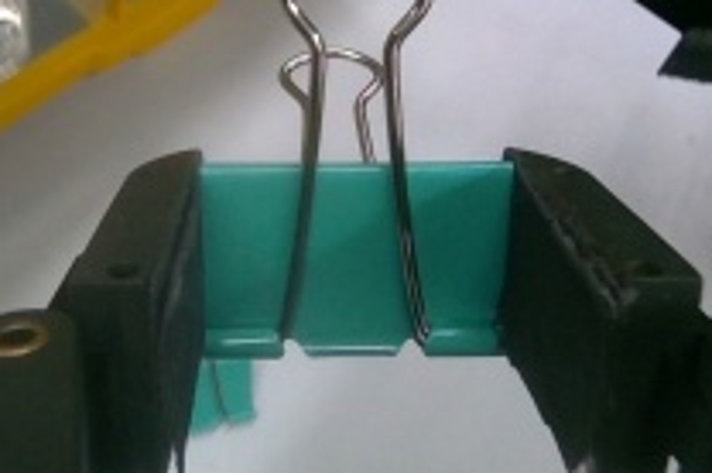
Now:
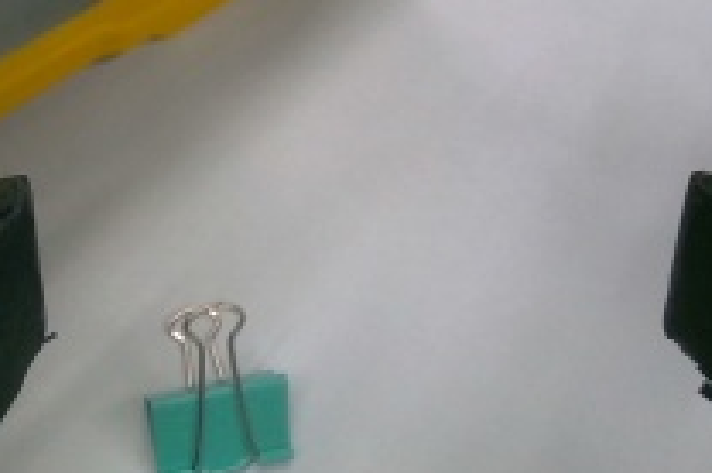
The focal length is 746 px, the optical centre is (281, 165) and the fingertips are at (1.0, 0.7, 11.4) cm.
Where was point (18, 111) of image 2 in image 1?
[16, 123]
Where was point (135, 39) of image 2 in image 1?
[117, 57]
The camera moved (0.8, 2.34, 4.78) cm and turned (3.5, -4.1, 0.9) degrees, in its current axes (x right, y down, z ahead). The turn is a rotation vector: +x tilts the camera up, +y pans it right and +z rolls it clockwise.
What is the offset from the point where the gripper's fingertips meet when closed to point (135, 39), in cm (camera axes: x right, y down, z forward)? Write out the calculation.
Match in image 1: (117, 57)
Lens distortion: small
Without the rotation = (117, 57) rotated by (-3.5, 4.1, -0.9) degrees = (172, 106)
Parallax in y = 106 − 39 = 67 px
Pixels from centre = 106 − 165 = -59 px
Depth = (focal length × move down − pixels from centre × move ahead) / parallax = (746 × 2.34 − (-59) × 4.78) / 67 = (1745.64 − (-282.02)) / 67 = 2027.66 / 67 = 30.3 cm
Right of the camera = (x − centre x) × depth / focal length = (135 − 281) × 30.3 / 746 = -5.9 cm
Down from the camera = (y − centre y) × depth / focal length = (39 − 165) × 30.3 / 746 = -5.1 cm
From the fingertips = (right, down, depth) − fingertips = (-5.9, -5.1, 30.3) − (1.0, 0.7, 11.4) = (-6.9, -5.8, 18.9) cm
Would the fingertips close on that exact spot? no
